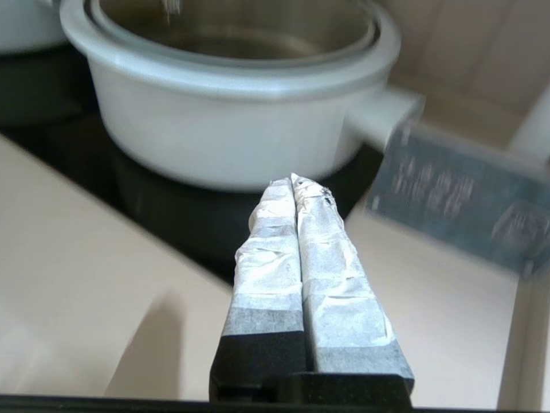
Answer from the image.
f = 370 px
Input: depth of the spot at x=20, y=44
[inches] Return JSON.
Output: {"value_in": 18.2}
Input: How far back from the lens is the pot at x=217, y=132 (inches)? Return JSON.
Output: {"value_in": 11.4}
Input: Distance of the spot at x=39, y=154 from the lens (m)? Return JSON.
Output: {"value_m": 0.359}
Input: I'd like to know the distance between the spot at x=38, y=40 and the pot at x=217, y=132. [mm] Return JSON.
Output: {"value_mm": 355}
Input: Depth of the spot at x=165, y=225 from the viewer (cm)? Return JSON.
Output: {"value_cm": 30.6}
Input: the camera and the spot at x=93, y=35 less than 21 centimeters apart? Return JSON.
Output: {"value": false}
